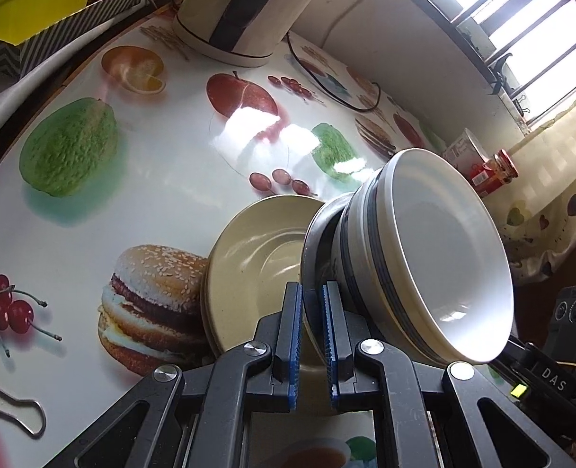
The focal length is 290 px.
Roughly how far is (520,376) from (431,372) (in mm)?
201

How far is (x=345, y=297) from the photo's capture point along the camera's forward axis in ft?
0.360

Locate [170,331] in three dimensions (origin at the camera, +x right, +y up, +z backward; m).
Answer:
(-0.068, -0.057, -0.151)

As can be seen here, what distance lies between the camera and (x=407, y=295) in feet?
0.292

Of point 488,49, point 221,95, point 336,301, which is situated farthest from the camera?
point 488,49

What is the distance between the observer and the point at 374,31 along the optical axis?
1.502 ft

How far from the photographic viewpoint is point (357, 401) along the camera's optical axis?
6.6cm

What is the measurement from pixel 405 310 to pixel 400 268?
1.5 centimetres

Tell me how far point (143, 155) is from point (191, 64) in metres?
0.139

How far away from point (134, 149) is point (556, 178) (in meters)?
0.837

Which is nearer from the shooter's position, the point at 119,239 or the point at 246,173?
the point at 119,239

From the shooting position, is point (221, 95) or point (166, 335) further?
point (221, 95)

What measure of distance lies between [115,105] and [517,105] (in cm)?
90.9

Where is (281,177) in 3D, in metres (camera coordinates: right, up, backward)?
(-0.006, 0.050, -0.255)

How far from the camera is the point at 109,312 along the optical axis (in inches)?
5.36

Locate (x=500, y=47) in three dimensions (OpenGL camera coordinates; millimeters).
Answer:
(489, 432, -435)

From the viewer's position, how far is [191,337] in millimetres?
156

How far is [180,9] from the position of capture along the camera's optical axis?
0.836 ft

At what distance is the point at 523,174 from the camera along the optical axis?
554mm

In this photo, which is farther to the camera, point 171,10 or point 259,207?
point 171,10

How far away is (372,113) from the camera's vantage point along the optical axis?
17.75 inches

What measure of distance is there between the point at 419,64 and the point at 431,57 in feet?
0.113

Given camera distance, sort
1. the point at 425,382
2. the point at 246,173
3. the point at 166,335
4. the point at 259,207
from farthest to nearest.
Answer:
1. the point at 246,173
2. the point at 259,207
3. the point at 166,335
4. the point at 425,382
